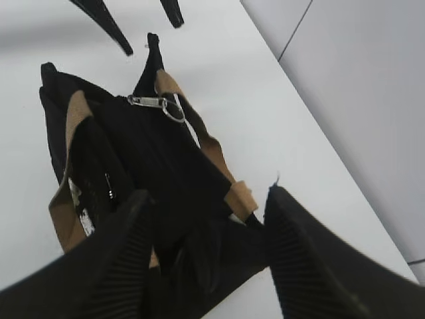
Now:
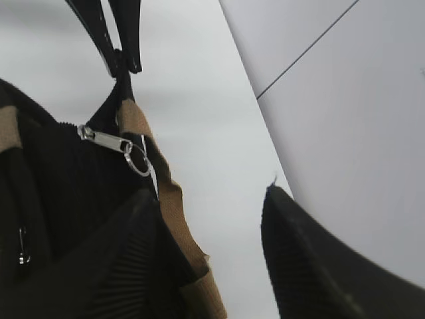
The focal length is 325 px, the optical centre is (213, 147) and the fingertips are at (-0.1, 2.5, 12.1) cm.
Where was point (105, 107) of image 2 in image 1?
[144, 79]
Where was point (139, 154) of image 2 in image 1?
[173, 107]
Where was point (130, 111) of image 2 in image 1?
[163, 77]
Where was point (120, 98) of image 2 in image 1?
[154, 69]
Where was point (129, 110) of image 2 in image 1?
[163, 77]
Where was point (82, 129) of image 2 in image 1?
[130, 98]
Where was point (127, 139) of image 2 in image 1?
[162, 97]
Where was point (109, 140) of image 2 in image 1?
[150, 101]
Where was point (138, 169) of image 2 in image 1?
[175, 118]
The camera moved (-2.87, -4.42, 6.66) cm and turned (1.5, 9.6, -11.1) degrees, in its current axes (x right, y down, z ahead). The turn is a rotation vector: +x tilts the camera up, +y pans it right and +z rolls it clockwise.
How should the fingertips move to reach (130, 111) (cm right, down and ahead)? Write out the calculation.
Same point in image 1: (163, 77)
Lens distortion: small
With the camera's turn undone = (163, 77) rotated by (-1.5, -9.6, 11.1) degrees = (120, 69)
Shift in y = 69 − 111 = -42 px
Pixels from centre = 69 − 147 = -78 px
Depth = (focal length × move down − pixels from centre × move ahead) ÷ shift = (325 × (-4.42) − (-78) × 6.66) ÷ (-42) = (-1436.5 − (-519.48)) ÷ (-42) = -917.02 ÷ (-42) = 21.8 cm
Right of the camera = (x − centre x) × depth ÷ focal length = (130 − 213) × 21.8 ÷ 325 = -5.6 cm
Down from the camera = (y − centre y) × depth ÷ focal length = (111 − 147) × 21.8 ÷ 325 = -2.4 cm
From the fingertips = (right, down, depth) − fingertips = (-5.6, -2.4, 21.8) − (-0.1, 2.5, 12.1) = (-5.5, -4.9, 9.7) cm
Between the fingers? no
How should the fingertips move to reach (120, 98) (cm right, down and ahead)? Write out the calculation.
Same point in image 1: (154, 69)
Lens distortion: small
With the camera's turn undone = (154, 69) rotated by (-1.5, -9.6, 11.1) degrees = (113, 59)
Shift in y = 59 − 98 = -39 px
Pixels from centre = 59 − 147 = -88 px
Depth = (focal length × move down − pixels from centre × move ahead) ÷ shift = (325 × (-4.42) − (-88) × 6.66) ÷ (-39) = (-1436.5 − (-586.08)) ÷ (-39) = -850.42 ÷ (-39) = 21.8 cm
Right of the camera = (x − centre x) × depth ÷ focal length = (120 − 213) × 21.8 ÷ 325 = -6.2 cm
Down from the camera = (y − centre y) × depth ÷ focal length = (98 − 147) × 21.8 ÷ 325 = -3.3 cm
From the fingertips = (right, down, depth) − fingertips = (-6.2, -3.3, 21.8) − (-0.1, 2.5, 12.1) = (-6.1, -5.8, 9.7) cm
Between the fingers? no
